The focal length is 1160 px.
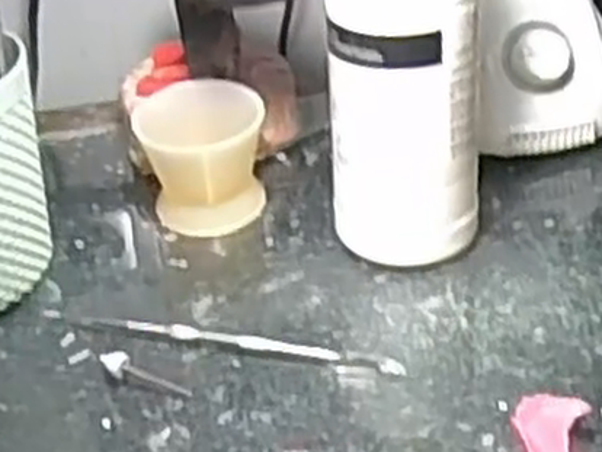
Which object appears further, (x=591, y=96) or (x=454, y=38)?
(x=591, y=96)

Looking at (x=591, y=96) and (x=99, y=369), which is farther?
(x=591, y=96)

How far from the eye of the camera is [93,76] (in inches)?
28.14

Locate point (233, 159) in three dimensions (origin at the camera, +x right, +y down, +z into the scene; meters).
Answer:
(-0.033, -0.033, 0.567)

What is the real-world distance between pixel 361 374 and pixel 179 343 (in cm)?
7.9

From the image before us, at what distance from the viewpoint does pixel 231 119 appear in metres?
0.56

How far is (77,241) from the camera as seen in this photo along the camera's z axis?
1.855 feet

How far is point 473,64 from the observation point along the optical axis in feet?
1.61

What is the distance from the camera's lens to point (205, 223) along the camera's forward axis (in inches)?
22.53

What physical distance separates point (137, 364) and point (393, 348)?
0.349 ft

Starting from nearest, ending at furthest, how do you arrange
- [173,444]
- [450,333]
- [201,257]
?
[173,444] → [450,333] → [201,257]

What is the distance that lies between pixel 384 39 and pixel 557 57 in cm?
14.0

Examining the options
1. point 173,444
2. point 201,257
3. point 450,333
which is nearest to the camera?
point 173,444

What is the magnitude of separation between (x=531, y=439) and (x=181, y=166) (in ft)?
0.73

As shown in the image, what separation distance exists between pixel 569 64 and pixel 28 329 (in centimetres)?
29.2

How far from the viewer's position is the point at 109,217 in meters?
0.58

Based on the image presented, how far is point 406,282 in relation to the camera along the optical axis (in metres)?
0.53

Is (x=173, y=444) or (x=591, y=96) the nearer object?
(x=173, y=444)

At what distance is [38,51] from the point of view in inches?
26.67

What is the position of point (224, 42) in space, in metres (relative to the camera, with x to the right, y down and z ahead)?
(-0.040, -0.097, 0.608)

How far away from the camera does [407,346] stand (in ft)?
1.60

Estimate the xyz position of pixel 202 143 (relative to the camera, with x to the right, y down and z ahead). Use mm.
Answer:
(-47, -40, 559)

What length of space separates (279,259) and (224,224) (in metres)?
0.04
